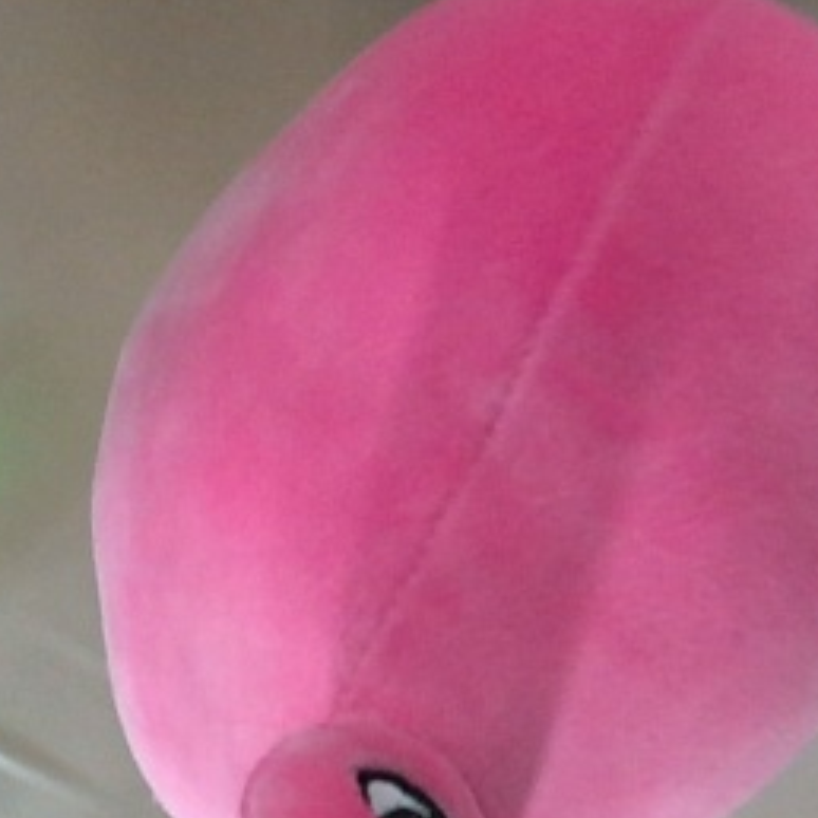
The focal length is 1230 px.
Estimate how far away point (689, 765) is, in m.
0.18
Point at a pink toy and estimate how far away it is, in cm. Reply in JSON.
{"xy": [531, 420], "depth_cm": 18.0}
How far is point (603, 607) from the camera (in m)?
0.18
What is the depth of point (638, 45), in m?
0.20
